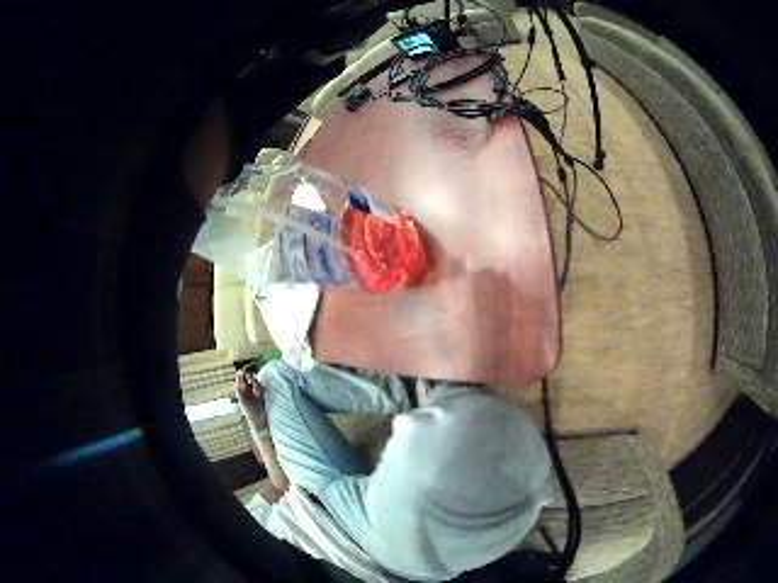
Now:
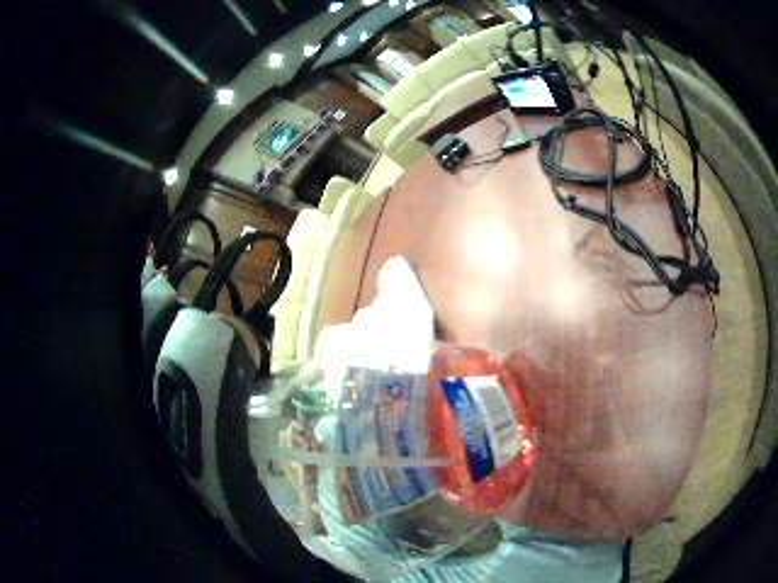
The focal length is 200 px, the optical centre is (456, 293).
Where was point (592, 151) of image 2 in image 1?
[453, 69]
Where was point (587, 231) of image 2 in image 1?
[430, 114]
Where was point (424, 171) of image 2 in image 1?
[334, 117]
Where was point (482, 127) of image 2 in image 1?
[385, 73]
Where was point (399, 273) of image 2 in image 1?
[311, 187]
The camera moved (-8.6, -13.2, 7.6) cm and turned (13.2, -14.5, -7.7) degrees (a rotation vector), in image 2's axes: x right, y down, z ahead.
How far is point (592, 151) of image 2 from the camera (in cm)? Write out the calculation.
Same point in image 1: (453, 69)
Lens distortion: too large to triangulate
Depth by eye: about 18.3 cm
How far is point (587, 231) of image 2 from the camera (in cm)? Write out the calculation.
Same point in image 1: (430, 114)
Lens distortion: too large to triangulate
Depth by eye: about 17.4 cm
